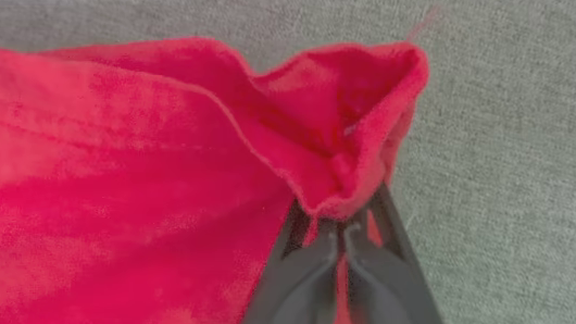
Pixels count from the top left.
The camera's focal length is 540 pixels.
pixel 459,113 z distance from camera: 16.0cm
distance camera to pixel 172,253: 17.0cm
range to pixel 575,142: 15.8cm
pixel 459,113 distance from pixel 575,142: 3.7cm
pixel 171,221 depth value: 17.0cm
